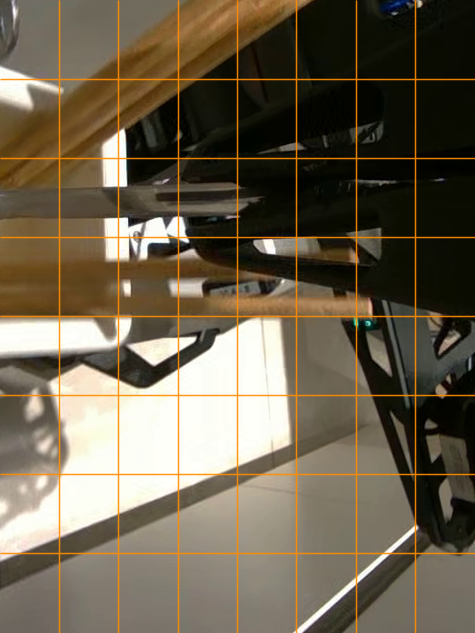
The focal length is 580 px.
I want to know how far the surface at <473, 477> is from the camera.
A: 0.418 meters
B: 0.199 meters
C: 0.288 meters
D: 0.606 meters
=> A
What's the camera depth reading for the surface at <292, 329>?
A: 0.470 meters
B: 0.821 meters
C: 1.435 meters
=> C
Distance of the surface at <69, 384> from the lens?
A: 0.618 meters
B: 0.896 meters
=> B
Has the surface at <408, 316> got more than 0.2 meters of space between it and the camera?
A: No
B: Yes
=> B
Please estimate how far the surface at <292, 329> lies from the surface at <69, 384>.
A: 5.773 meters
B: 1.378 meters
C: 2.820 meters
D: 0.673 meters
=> D
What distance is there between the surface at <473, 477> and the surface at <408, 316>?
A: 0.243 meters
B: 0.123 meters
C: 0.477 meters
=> B
